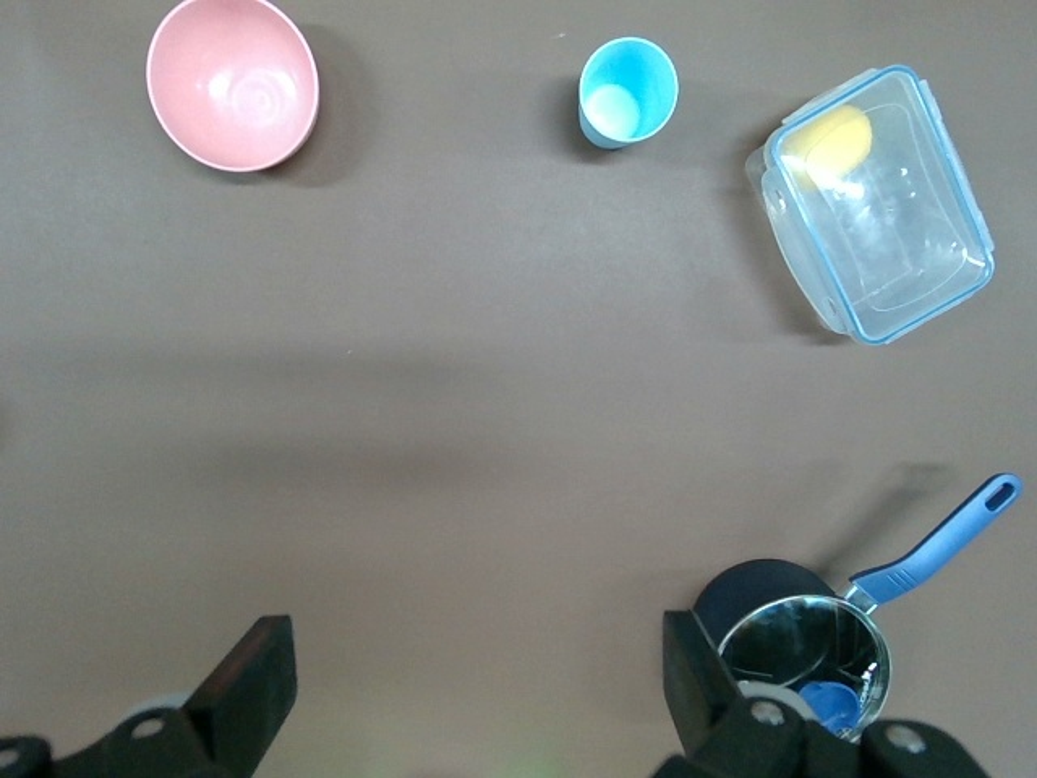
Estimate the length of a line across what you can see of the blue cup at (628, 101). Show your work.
True size ≈ 8.8 cm
Edge pixels: (628, 38), (628, 143)
Size in the image = 143 - 38 = 105 px
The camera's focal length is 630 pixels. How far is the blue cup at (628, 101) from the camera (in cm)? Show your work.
Depth = focal length * true size / size in the image = 630 * 8.8 / 105 = 52.8 cm
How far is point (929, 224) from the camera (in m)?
0.524
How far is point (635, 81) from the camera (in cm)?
53.0
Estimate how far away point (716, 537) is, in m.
0.634
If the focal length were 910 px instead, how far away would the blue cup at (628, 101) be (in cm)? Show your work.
Depth = focal length * true size / size in the image = 910 * 8.8 / 105 = 76.3 cm
